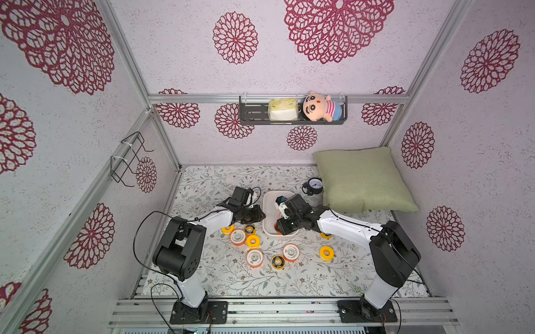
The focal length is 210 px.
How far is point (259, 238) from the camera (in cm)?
94.0
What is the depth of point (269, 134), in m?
1.136
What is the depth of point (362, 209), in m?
0.970
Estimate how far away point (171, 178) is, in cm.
124.5
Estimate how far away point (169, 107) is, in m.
0.996
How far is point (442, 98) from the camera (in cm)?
80.0
